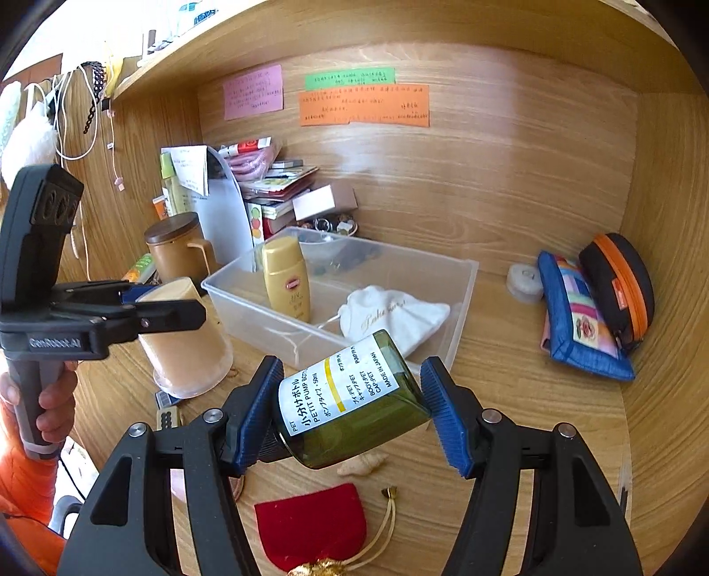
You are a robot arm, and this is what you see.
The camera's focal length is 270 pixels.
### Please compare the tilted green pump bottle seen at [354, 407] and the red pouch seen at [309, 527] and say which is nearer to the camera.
The tilted green pump bottle.

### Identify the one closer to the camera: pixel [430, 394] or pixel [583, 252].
Pixel [430, 394].

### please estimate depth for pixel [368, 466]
Approx. 6.8 inches.

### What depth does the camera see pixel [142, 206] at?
Approx. 15.2 inches.

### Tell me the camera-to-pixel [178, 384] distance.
Approx. 6.0 inches.

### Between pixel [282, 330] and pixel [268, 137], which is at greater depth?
Pixel [268, 137].

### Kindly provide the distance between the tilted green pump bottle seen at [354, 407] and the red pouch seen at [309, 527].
Approx. 5.3 inches.

